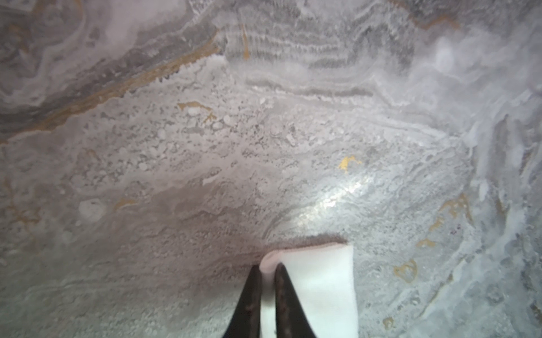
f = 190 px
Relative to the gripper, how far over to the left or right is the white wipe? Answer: 2.6 centimetres right
